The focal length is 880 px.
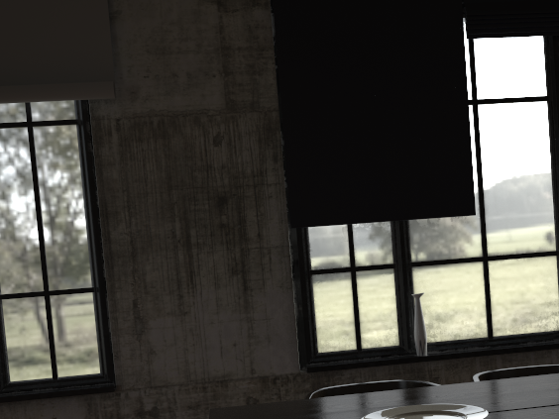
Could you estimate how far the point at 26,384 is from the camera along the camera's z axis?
18.2 feet

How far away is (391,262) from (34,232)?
2.25m

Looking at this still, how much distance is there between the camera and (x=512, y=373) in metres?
4.79

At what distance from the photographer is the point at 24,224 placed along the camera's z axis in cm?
560

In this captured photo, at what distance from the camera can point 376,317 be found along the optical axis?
570 centimetres

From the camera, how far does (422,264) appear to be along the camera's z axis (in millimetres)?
5728

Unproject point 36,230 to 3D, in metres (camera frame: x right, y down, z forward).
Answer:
(-1.49, 0.14, 5.60)

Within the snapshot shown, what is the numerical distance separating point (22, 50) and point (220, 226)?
154 cm

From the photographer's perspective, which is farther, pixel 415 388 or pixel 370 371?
pixel 370 371

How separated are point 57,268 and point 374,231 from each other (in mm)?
1998

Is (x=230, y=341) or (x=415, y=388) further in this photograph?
(x=230, y=341)

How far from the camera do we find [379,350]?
5.68 meters

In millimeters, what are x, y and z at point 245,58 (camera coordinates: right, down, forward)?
(-203, -925, 5632)

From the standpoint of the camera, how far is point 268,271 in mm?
5572

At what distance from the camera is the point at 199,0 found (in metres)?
5.64

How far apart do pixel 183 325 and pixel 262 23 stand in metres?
1.94

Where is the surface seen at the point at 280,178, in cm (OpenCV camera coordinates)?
(1, -19, 561)

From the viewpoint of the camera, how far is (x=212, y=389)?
5510 mm

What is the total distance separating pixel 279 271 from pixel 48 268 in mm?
1424

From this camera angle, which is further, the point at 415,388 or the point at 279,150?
the point at 279,150

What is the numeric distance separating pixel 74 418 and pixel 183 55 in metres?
2.33
